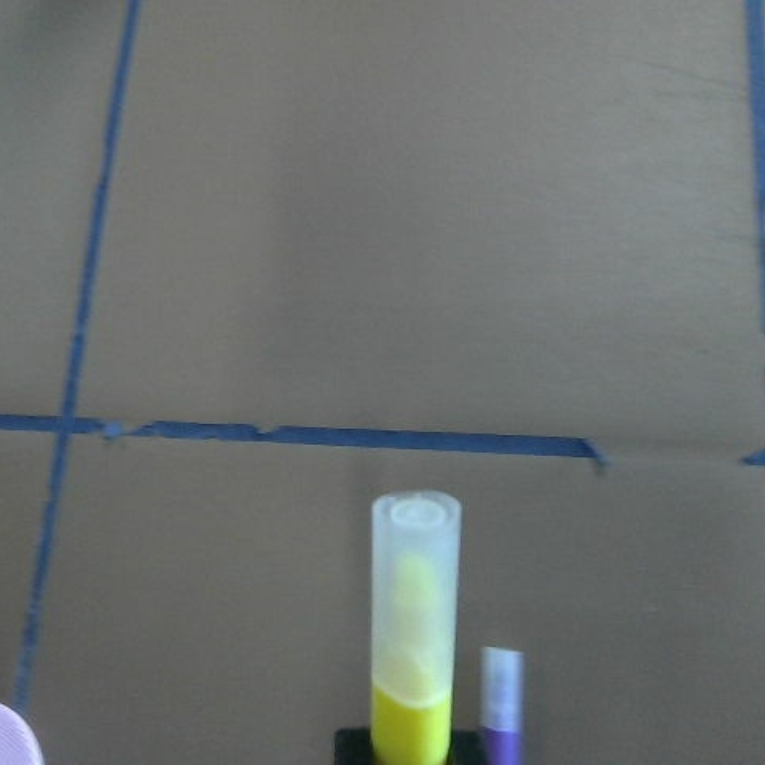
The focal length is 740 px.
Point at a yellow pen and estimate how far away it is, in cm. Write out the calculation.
Pixel: (415, 525)
Endpoints: (372, 627), (455, 627)
Apparent size = 455 - 372 = 83 px
Real size: about 1.6 cm
Depth = focal length * real size / apparent size = 740 * 1.6 / 83 = 14.3 cm
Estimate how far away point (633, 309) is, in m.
0.387
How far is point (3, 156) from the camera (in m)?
0.522
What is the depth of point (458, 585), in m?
0.373
